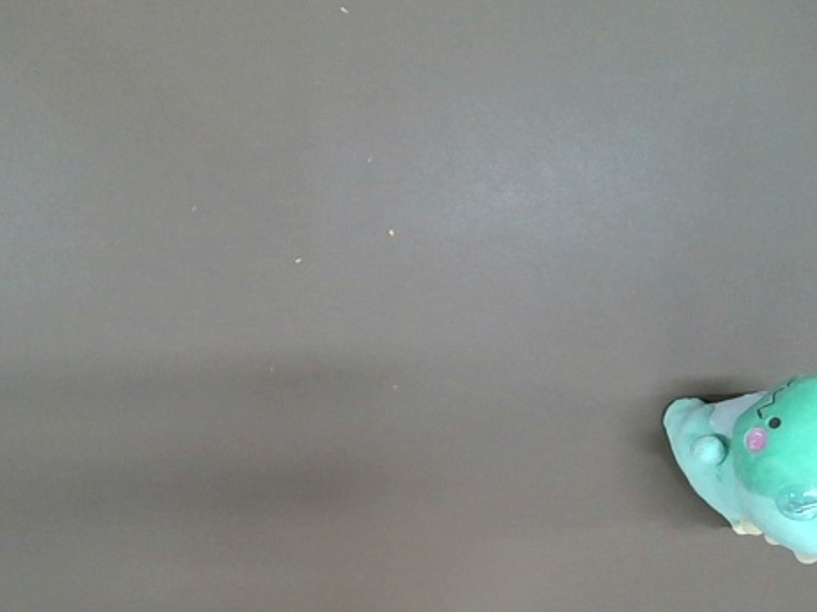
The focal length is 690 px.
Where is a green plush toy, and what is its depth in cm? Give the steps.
Location: (798, 460)
Edge pixels: (774, 390), (806, 560)
Span in the image = √((806 - 774)² + (560 - 390)²) = 173 px
True span ≈ 12.2 cm
Distance from the camera = focal length × true span / span in the image = 690 × 12.2 / 173 = 48.7 cm
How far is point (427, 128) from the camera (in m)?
0.566
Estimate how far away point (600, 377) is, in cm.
60.4
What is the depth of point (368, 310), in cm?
59.7
